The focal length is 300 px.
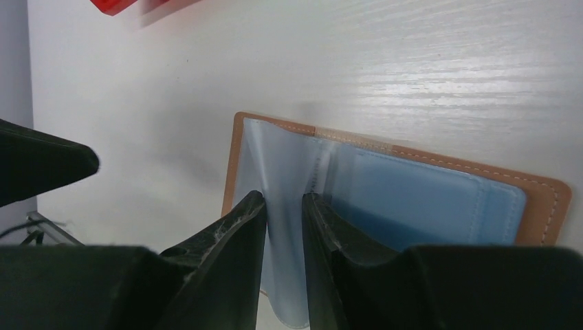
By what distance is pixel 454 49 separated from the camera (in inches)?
4.49

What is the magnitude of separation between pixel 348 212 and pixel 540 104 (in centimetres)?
8.3

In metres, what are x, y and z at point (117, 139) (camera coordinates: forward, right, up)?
(0.304, -0.177, 0.025)

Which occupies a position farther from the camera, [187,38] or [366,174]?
[187,38]

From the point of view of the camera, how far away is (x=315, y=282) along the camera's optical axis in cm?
9.7

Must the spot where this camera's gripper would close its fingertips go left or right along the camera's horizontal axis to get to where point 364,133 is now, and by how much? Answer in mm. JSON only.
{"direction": "right", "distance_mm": 38}

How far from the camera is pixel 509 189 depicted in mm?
103

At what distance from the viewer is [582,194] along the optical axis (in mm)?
94

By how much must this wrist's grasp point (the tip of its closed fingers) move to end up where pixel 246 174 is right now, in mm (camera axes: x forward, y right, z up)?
(38, -24, 12)

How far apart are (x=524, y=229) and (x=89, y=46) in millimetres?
426

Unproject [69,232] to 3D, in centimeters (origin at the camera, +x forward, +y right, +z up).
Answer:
(42.7, -32.1, -9.9)

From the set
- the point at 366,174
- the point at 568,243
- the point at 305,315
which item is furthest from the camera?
the point at 305,315

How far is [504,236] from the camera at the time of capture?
0.104m

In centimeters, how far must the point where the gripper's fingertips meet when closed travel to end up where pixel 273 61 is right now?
8.0

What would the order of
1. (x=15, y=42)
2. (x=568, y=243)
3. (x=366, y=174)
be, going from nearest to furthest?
(x=568, y=243)
(x=366, y=174)
(x=15, y=42)

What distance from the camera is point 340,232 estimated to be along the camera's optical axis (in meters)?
0.092

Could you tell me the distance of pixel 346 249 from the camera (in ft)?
0.255

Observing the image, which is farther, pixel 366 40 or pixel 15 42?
pixel 15 42

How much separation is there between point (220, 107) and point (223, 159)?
3.5cm

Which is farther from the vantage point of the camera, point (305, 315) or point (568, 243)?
point (305, 315)

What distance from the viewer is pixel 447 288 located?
31 mm

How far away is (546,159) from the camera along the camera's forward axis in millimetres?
99

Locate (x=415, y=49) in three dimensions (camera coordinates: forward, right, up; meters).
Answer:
(0.123, 0.053, 0.048)

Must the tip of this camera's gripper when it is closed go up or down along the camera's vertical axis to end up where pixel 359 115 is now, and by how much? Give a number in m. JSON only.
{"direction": "up", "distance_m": 0.041}

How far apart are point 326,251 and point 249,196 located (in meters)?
0.060

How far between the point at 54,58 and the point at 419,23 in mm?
503
